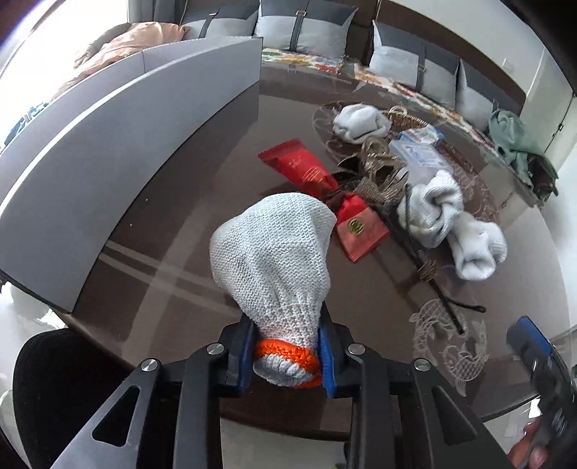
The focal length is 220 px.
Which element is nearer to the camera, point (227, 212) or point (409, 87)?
point (227, 212)

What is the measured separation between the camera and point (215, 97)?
243 millimetres

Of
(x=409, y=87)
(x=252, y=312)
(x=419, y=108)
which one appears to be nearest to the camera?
(x=252, y=312)

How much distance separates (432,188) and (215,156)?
0.210 m

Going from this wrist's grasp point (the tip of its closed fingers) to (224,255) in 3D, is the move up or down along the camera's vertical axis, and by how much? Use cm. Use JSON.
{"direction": "up", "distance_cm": 3.2}

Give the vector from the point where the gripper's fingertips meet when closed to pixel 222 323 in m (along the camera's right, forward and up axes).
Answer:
(-0.038, 0.004, -0.012)

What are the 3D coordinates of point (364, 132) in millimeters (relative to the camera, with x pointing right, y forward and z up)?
(100, 231, 144)

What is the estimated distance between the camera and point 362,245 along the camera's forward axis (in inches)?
6.50

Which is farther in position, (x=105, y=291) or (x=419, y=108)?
(x=419, y=108)

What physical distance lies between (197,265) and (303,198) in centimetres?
9.2

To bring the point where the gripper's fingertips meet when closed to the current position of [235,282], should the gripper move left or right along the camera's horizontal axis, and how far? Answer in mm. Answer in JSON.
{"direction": "left", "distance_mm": 21}

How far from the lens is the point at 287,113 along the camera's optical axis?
0.916 feet

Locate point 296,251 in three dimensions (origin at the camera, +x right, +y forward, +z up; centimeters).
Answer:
(0.6, 9.8, 0.0)

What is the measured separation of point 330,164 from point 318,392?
0.698ft

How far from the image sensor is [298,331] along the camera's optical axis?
91 mm

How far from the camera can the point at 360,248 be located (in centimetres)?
16.6

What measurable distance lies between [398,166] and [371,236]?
69 mm

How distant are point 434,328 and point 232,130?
0.981ft

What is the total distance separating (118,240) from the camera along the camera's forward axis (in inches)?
6.04

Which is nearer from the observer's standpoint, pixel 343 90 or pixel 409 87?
pixel 343 90

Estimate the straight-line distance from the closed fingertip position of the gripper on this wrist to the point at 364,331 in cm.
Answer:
6.1

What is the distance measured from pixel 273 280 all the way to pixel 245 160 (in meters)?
0.161

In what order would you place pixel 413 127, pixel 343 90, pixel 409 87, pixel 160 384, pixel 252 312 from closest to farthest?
pixel 160 384
pixel 252 312
pixel 413 127
pixel 343 90
pixel 409 87

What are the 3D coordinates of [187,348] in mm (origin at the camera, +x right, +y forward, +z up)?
(-61, 123, -62)

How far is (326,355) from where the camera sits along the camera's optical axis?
80 mm

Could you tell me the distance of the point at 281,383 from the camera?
0.088 metres

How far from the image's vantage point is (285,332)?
3.61 inches
